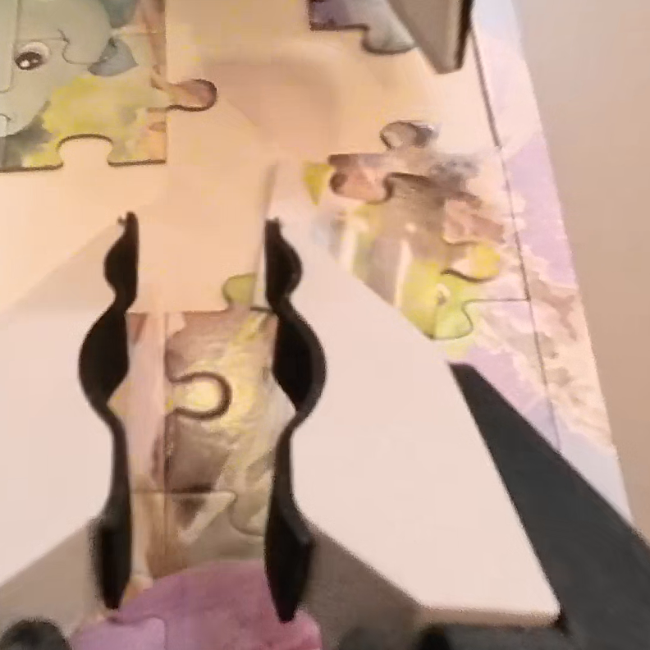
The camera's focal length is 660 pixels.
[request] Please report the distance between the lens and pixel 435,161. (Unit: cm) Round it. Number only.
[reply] 19
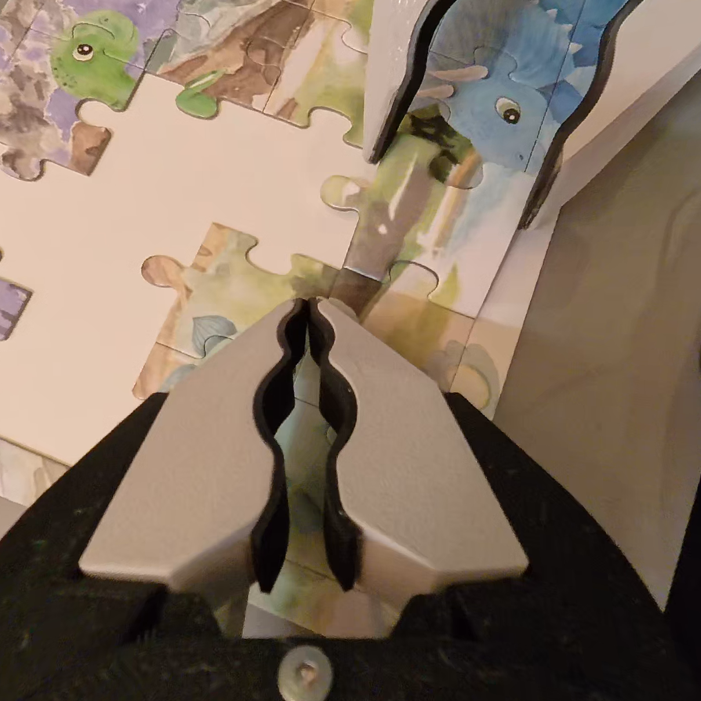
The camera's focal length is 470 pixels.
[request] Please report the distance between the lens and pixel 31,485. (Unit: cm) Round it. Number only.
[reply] 13
